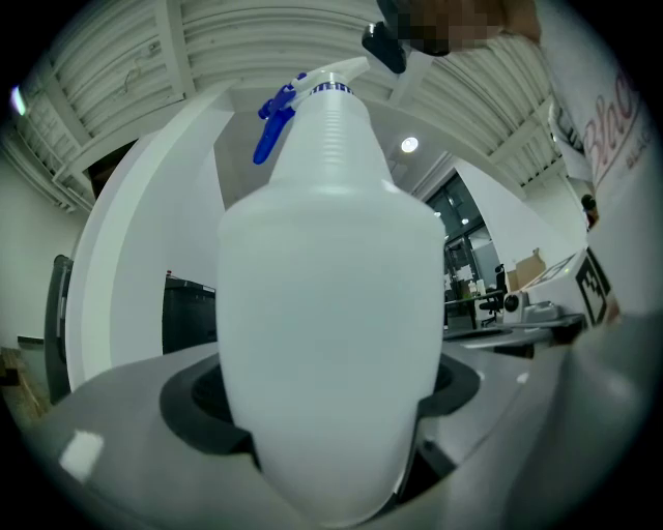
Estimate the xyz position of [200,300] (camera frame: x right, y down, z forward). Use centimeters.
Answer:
(-84.3, 23.6, 82.3)

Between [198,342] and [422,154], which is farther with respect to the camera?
[422,154]

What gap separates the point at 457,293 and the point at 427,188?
3765mm

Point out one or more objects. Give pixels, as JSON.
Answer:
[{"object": "bottle", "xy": [326, 310]}]

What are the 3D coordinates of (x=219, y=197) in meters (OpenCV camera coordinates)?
(-2.042, -1.223, 2.362)

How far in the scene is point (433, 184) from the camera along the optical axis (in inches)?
178.02

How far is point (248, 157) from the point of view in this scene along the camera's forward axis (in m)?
4.116

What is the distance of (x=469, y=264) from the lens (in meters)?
3.842

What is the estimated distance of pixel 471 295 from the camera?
1.508 m

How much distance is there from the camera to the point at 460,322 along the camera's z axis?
3.764 metres

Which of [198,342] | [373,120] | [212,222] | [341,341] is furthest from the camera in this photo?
[212,222]

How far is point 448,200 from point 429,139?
4654 mm

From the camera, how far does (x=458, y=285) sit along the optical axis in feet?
13.881

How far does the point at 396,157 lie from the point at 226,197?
21.662 ft

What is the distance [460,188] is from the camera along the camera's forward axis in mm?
4143

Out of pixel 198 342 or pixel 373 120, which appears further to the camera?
pixel 373 120

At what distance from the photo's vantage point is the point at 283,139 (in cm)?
378.3

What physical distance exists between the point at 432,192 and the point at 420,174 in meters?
0.774
